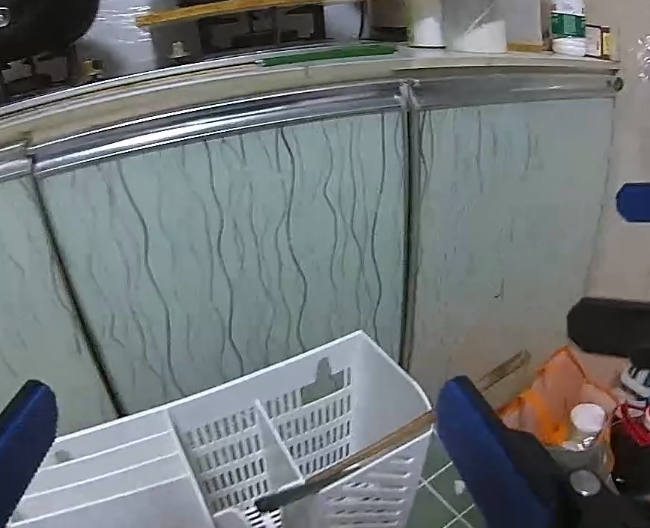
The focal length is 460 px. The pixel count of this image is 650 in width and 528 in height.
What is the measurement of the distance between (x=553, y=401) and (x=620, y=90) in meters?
0.553

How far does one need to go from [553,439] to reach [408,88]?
613 millimetres

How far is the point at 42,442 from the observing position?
8.9 centimetres

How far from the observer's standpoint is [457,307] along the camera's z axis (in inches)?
27.95

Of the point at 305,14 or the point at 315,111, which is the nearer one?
the point at 315,111

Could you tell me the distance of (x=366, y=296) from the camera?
2.155 feet

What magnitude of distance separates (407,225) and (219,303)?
0.273 metres

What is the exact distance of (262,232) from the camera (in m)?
0.562

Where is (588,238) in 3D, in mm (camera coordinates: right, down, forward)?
(501, -45, 766)

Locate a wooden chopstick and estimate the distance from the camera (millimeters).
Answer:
(388, 440), 252 millimeters

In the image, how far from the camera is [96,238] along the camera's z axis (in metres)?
0.494

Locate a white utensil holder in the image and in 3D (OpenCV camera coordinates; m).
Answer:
(245, 482), at (-0.054, 0.163, 0.311)

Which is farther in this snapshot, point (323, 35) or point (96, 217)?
point (323, 35)

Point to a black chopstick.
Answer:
(283, 496)

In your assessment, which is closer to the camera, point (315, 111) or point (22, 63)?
point (315, 111)

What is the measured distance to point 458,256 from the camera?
0.662m

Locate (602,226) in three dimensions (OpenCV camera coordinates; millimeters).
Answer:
(538, -68, 767)

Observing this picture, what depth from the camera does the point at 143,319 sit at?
56.3cm

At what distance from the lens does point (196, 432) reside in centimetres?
26.8

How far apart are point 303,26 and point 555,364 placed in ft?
2.511

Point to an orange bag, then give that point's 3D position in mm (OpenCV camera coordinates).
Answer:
(568, 377), at (458, 204, 750)
